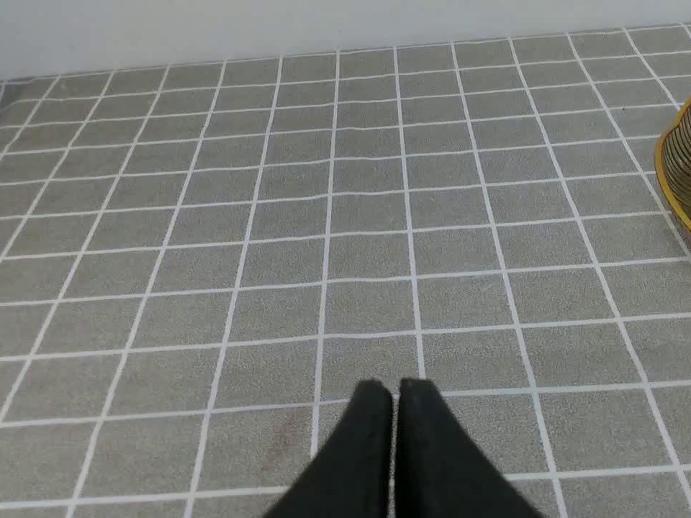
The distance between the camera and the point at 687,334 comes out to 28.7 cm.
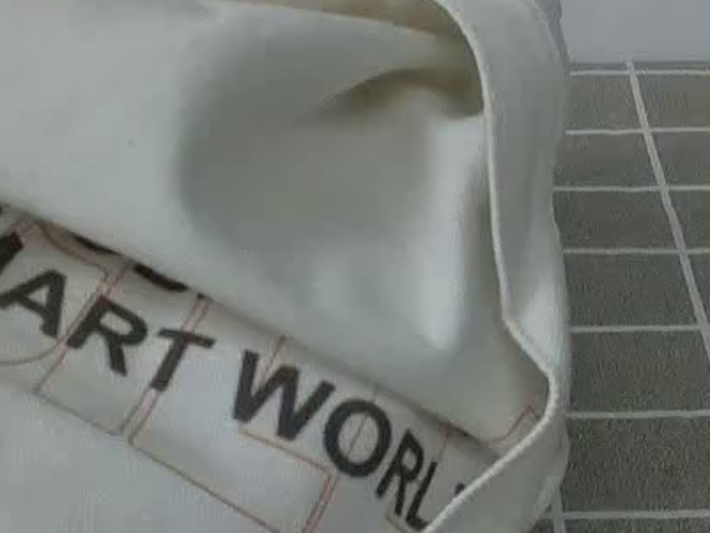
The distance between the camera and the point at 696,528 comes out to 35.4 cm.
